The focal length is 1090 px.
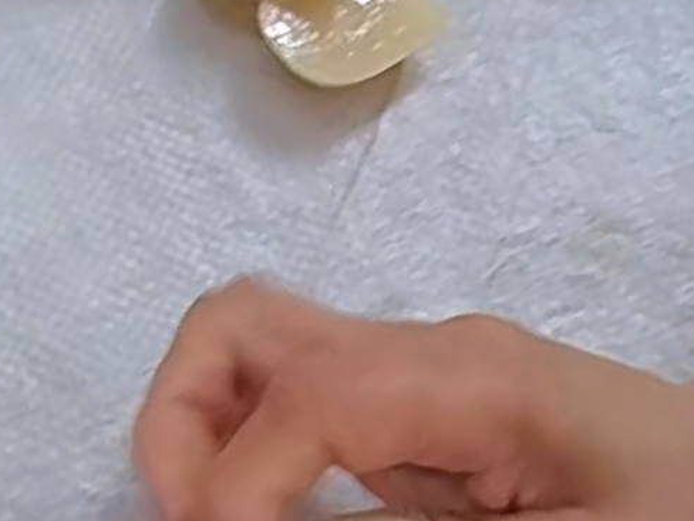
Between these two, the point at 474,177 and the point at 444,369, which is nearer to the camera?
the point at 444,369

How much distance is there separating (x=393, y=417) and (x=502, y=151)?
0.146 meters

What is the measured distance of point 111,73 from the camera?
11.71 inches

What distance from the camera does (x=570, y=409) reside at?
0.184m

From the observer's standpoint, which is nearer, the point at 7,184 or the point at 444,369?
the point at 444,369

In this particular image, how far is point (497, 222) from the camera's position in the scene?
30.0 cm

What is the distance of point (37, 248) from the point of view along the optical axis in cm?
27.9

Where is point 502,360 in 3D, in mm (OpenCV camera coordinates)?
(25, 17, 184)

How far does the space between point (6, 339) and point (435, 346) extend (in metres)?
0.133

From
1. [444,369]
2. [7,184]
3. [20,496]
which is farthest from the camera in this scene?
[7,184]

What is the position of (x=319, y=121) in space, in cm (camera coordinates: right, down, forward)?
(-0.8, -3.8, 30.4)

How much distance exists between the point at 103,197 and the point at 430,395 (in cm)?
13.8

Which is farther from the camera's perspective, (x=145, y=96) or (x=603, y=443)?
(x=145, y=96)

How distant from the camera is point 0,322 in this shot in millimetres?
271

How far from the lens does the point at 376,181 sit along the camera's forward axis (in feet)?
0.979

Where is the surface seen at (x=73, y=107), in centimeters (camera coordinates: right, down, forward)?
(-7.5, -4.2, 29.3)

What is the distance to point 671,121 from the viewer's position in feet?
1.045

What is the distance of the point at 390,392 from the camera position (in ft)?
0.585

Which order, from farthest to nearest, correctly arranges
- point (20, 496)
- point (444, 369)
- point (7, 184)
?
point (7, 184) → point (20, 496) → point (444, 369)

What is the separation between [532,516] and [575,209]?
134 millimetres

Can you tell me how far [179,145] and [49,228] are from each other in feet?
0.139

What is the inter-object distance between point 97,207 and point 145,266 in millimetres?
22

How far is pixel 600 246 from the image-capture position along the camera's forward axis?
303mm
